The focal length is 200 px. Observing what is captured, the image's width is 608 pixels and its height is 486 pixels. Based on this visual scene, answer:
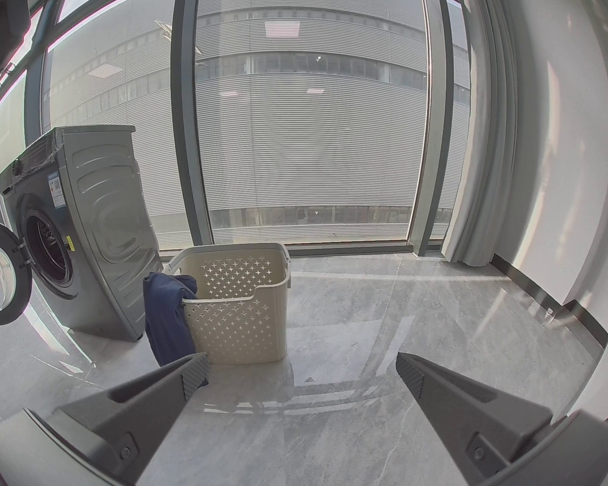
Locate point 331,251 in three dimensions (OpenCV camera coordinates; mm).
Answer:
(188, 56, 1355)

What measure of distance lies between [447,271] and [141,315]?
172.9 cm

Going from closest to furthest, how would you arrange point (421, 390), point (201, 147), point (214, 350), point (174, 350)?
point (421, 390)
point (174, 350)
point (214, 350)
point (201, 147)

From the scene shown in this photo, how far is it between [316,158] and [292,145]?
0.537 ft

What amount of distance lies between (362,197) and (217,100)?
41.89 inches

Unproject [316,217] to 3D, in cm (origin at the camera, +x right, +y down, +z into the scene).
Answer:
(8.7, -16.9, 132.9)

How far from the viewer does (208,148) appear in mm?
1040

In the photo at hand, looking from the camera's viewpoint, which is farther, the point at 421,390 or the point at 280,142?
the point at 280,142

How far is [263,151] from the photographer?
1.098 metres

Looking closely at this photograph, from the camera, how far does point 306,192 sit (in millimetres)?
1243

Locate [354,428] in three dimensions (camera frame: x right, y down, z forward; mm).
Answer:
(146, 519, 422)

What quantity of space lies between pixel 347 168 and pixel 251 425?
51.81 inches

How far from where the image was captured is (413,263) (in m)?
1.259

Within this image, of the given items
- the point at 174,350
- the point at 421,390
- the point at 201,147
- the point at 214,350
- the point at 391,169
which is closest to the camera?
the point at 421,390

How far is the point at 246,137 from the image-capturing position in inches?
41.34

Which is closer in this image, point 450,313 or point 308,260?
point 450,313

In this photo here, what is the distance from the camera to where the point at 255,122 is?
1.019 m

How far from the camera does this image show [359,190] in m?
1.273

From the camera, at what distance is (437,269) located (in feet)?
3.905

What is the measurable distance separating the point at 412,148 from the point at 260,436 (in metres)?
1.630

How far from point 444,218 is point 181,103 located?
1.789 meters

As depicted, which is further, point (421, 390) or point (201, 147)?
point (201, 147)

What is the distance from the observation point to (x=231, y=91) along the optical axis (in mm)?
923
